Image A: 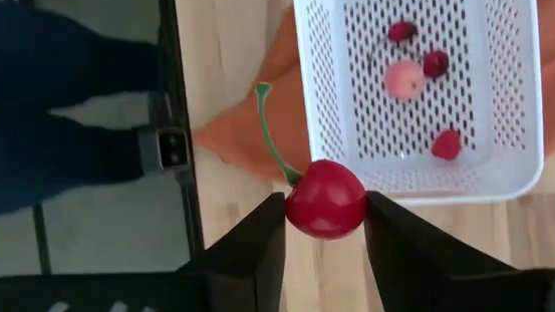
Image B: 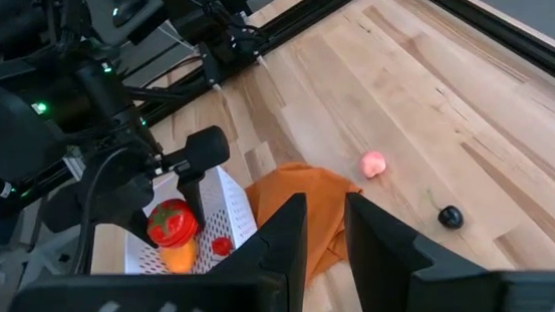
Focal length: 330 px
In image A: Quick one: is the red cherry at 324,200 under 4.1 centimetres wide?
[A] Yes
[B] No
A
